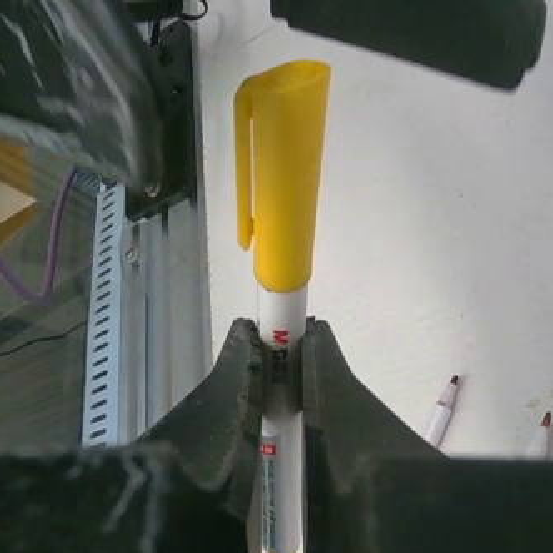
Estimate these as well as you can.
Compute the distance from the fingertips to the yellow cap near (280,104).
67 mm
